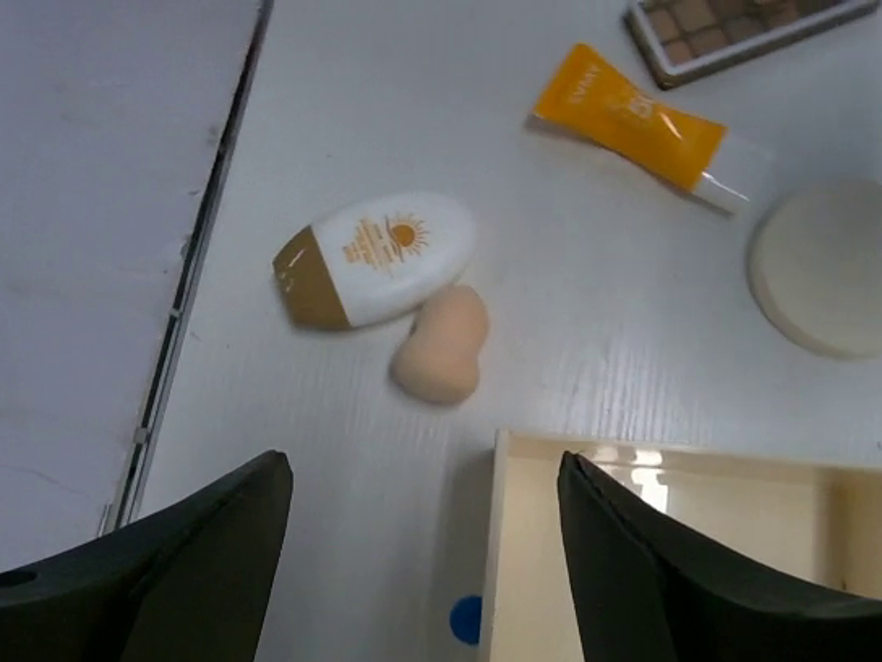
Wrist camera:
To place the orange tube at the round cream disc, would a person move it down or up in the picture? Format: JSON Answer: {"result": "down"}
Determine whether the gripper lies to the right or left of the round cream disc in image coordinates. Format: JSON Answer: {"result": "left"}
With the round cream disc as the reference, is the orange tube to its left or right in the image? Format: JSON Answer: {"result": "left"}
